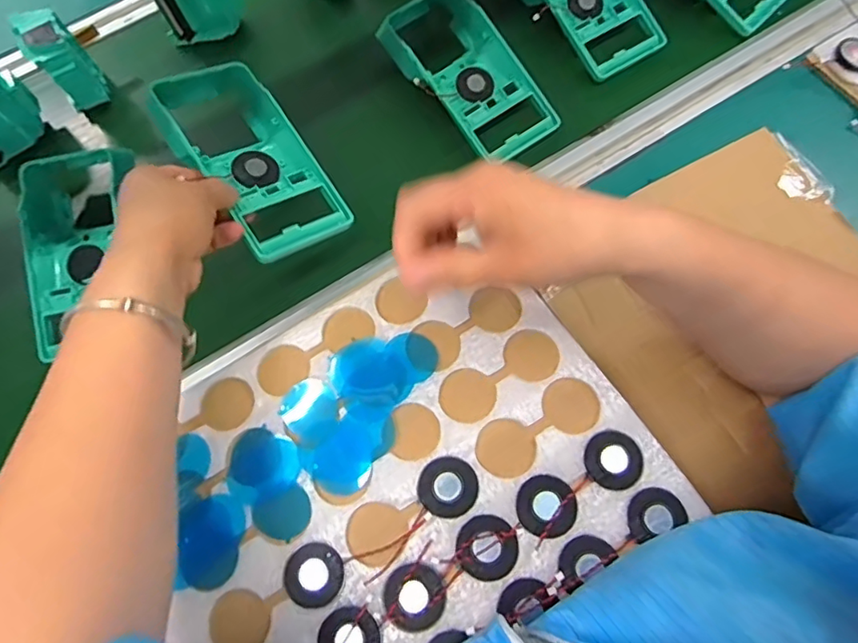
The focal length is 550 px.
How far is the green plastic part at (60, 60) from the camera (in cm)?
53.5
